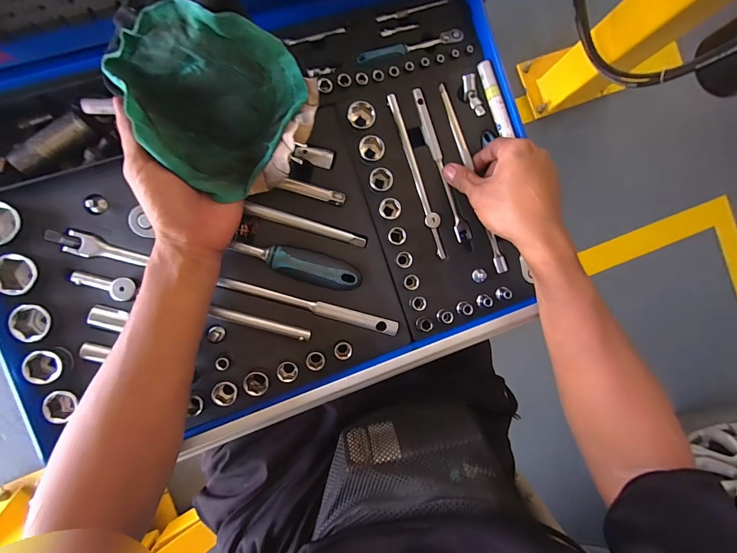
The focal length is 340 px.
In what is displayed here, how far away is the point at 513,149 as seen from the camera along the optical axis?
0.323 m

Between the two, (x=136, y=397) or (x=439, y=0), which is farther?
(x=439, y=0)

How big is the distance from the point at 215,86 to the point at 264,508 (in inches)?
17.15

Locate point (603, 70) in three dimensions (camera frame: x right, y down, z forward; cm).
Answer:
(65.0, -57.0, 93.5)

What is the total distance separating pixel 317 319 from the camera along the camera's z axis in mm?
372

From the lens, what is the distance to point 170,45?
263 millimetres

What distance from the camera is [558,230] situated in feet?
0.996

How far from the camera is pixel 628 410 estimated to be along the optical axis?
29.8 cm

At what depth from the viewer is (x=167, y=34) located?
25.9cm

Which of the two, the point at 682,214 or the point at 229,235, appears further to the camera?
the point at 682,214

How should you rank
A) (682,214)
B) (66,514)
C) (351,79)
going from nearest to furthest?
(66,514)
(351,79)
(682,214)

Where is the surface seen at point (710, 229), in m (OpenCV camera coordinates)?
(1.298, -0.177, 1.286)

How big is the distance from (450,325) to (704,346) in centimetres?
157.8

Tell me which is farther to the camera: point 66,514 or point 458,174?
point 458,174

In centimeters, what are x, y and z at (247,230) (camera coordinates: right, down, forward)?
(-13.5, -5.2, 38.0)

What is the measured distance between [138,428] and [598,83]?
158.8 cm

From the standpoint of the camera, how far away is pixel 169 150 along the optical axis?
292 mm

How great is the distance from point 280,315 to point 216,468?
0.709 ft

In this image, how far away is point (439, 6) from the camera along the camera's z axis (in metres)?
0.377

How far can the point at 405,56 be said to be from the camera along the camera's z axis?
37.8 cm

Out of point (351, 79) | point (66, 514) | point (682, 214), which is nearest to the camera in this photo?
point (66, 514)

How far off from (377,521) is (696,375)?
1.634m

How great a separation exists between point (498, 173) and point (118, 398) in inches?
15.38
